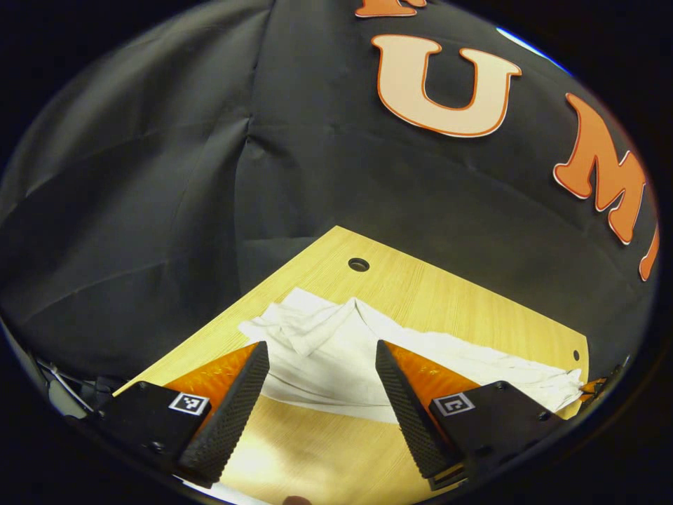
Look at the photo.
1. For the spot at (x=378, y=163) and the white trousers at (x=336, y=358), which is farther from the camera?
The spot at (x=378, y=163)
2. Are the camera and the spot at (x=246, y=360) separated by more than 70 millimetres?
Yes
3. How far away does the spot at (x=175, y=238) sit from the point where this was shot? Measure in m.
Approximately 0.194 metres
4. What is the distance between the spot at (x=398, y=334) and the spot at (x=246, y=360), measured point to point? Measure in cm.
Approximately 11.3 centimetres
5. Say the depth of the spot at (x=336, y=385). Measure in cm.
Approximately 12.2 centimetres
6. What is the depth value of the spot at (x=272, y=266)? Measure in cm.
Approximately 28.7 centimetres
